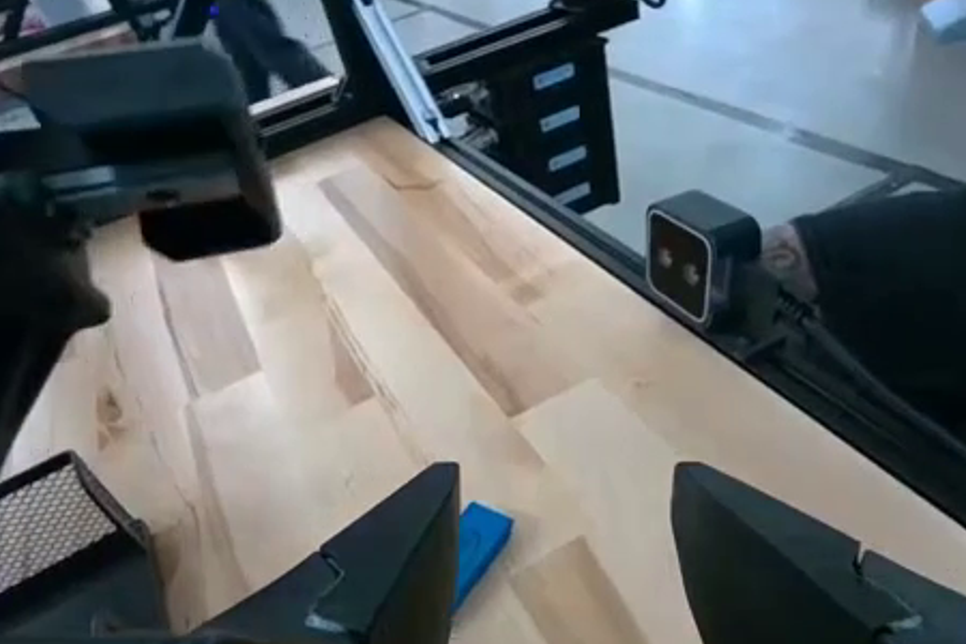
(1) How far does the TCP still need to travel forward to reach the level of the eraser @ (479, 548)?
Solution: 118mm
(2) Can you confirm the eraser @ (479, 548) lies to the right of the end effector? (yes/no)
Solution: no
